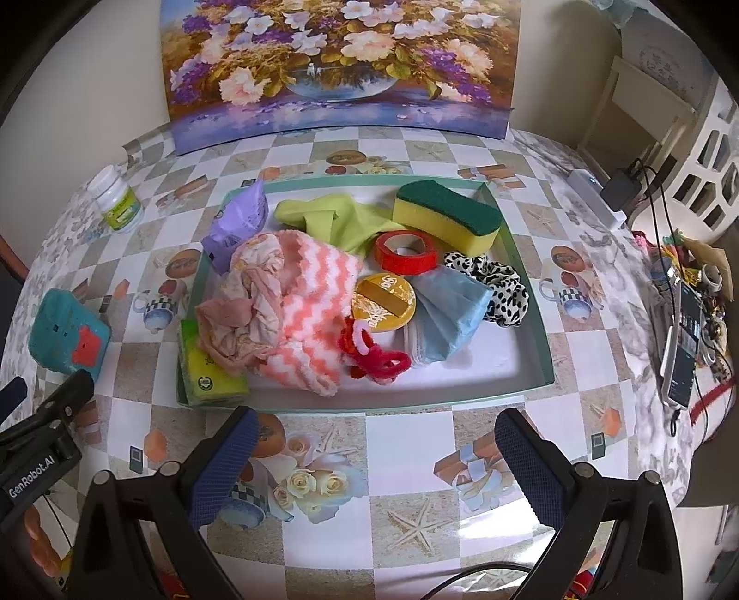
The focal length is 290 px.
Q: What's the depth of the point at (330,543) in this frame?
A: Roughly 16.0 centimetres.
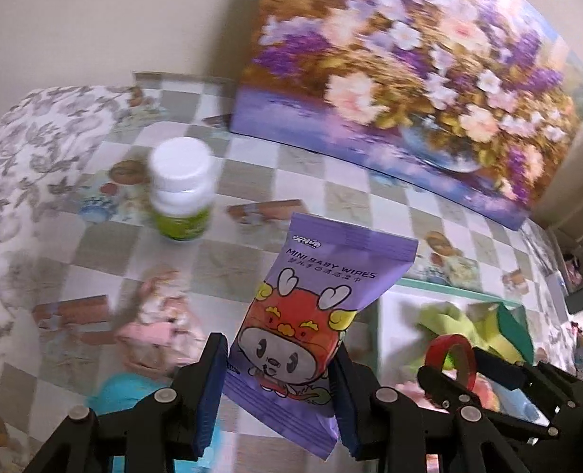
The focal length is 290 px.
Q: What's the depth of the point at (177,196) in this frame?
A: Roughly 22.3 centimetres.
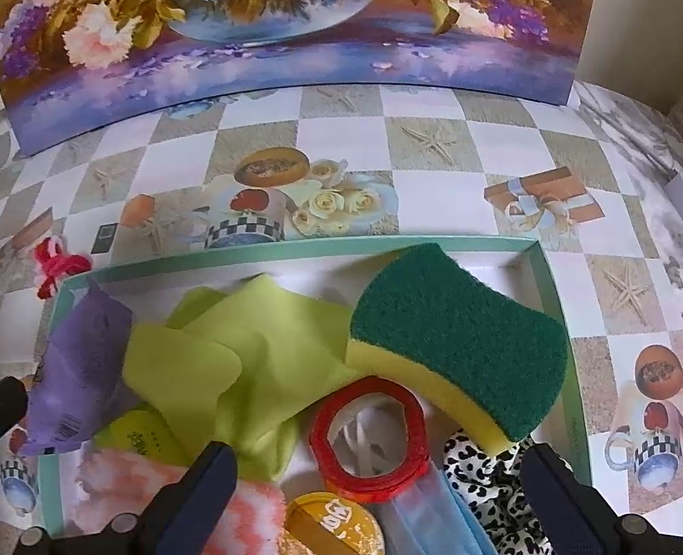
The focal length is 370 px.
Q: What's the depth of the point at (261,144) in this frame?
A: Roughly 26.8 centimetres.
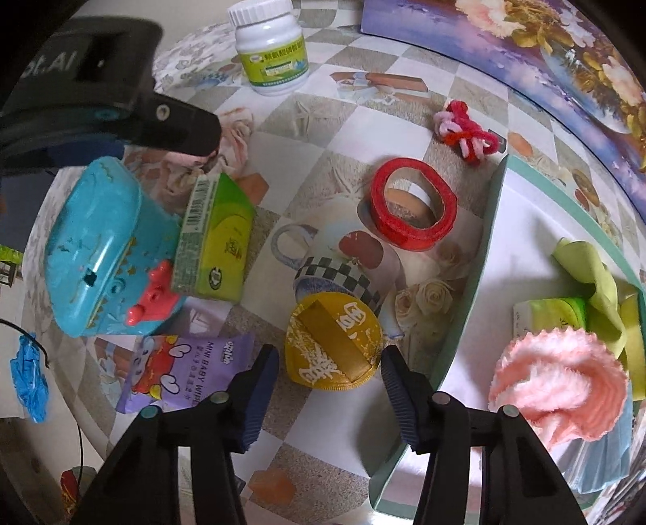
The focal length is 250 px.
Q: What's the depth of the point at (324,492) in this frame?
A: Roughly 11.6 centimetres.
